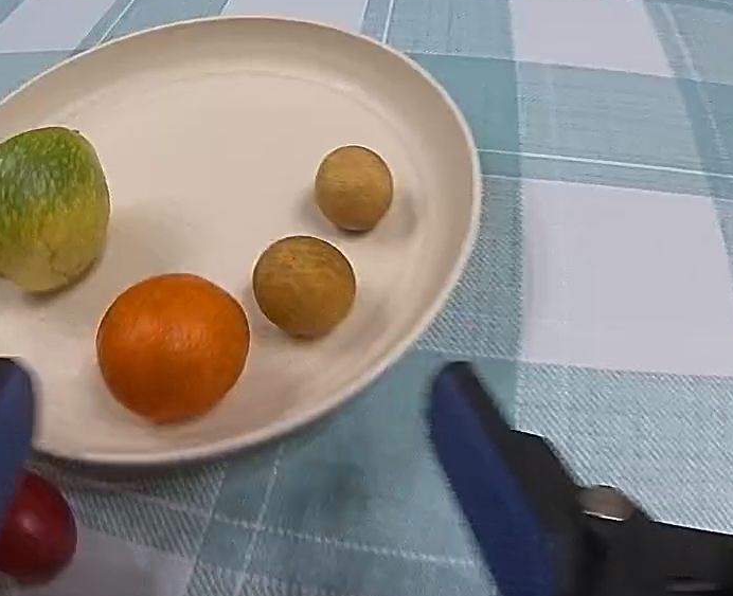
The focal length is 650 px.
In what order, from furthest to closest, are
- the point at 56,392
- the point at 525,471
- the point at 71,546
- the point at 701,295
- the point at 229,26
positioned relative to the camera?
1. the point at 229,26
2. the point at 701,295
3. the point at 56,392
4. the point at 71,546
5. the point at 525,471

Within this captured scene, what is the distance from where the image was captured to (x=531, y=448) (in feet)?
0.314

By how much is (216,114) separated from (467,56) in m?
0.122

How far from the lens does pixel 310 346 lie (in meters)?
0.195

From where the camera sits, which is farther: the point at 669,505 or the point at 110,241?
the point at 110,241

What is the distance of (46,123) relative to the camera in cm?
24.5

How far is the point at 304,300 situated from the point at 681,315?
0.126m

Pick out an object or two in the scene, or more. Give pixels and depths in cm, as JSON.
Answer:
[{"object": "worktop", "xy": [679, 113], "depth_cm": 26.3}, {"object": "red fruit", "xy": [33, 526], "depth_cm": 14.0}]

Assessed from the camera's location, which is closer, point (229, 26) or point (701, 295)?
point (701, 295)

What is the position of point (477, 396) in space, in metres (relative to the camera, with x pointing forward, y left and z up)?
(0.107, -0.019, -0.017)

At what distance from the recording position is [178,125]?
257 millimetres

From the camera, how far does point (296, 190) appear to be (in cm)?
23.4

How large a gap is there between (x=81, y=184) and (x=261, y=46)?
11.9cm

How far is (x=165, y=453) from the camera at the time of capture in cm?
14.8

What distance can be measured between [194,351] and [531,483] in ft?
0.324

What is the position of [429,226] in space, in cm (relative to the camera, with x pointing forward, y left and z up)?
(21.6, -2.1, 2.3)

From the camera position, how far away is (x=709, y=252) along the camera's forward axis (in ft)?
0.709

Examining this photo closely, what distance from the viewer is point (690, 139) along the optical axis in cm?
25.2
